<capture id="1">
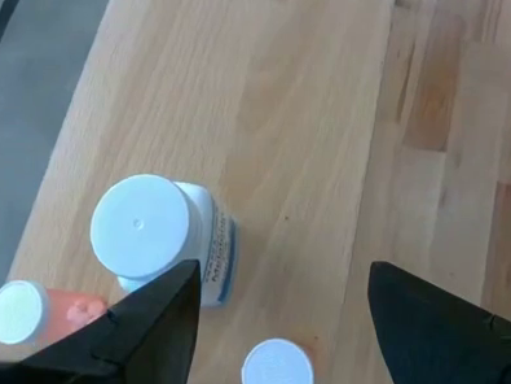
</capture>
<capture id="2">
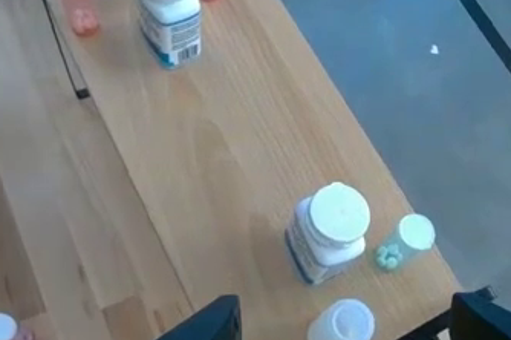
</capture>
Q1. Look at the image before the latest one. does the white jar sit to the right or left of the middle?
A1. left

